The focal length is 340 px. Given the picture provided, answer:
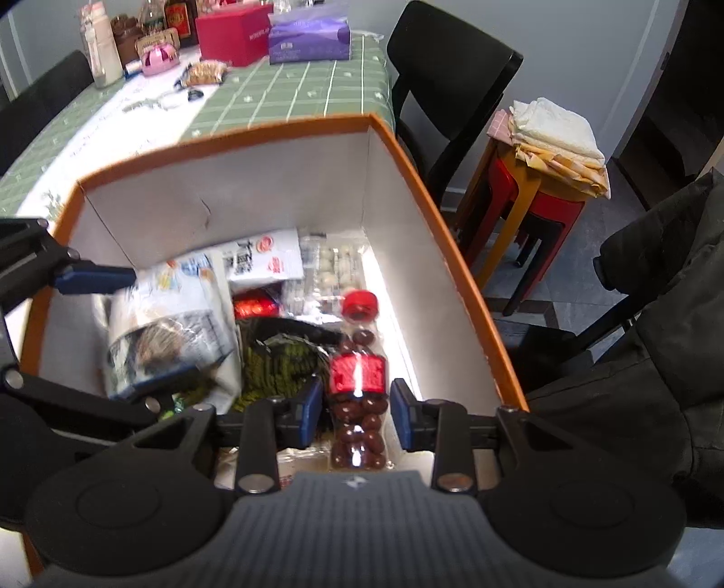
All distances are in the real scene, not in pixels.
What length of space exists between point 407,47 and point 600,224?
148.5 centimetres

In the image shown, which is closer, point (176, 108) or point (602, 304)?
point (176, 108)

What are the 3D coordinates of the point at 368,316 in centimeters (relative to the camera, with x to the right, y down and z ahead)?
(0.6, 0.7, 18.7)

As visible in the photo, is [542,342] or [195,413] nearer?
[195,413]

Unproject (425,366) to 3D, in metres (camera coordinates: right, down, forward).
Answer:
(0.041, 0.037, 0.199)

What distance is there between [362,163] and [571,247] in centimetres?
145.9

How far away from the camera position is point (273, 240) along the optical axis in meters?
0.25

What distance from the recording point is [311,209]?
10.00 inches

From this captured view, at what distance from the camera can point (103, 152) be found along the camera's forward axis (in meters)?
0.37

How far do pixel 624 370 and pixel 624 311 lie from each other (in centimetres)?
22.1

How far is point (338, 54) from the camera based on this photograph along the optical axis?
49.9 centimetres

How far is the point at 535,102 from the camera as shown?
26.13 inches

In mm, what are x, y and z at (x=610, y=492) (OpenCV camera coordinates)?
(48, 36, 43)

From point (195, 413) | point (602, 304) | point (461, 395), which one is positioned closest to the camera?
point (195, 413)

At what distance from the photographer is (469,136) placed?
412 millimetres

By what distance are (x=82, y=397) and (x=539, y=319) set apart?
1269mm

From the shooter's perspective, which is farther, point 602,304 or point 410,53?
point 602,304

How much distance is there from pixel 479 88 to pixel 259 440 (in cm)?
45.6

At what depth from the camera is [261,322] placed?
19.0 cm

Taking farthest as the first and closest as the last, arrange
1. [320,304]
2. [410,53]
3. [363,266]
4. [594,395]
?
[410,53], [594,395], [363,266], [320,304]

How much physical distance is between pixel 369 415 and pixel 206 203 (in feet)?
0.60

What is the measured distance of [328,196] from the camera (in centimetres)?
24.8

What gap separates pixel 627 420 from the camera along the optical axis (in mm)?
298
